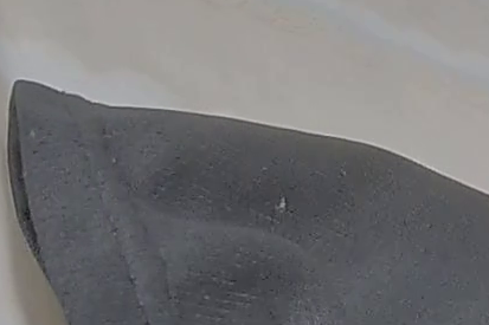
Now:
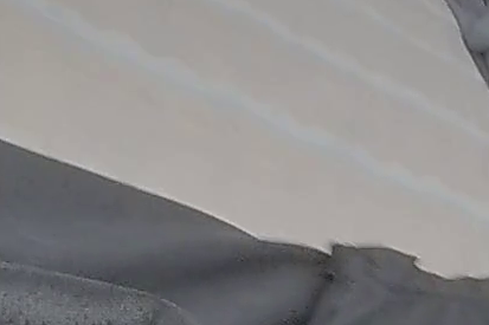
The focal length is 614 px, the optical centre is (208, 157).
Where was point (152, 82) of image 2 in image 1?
out of view
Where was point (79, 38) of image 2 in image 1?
out of view
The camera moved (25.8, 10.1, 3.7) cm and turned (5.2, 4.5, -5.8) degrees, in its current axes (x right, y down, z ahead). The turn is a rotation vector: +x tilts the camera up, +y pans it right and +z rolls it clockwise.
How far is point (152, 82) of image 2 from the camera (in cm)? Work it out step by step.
Same point in image 1: out of view, so can't triangulate
Depth by eye ≈ 26.5 cm
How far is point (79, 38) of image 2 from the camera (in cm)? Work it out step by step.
Same point in image 1: out of view, so can't triangulate
Depth by eye ≈ 25.5 cm
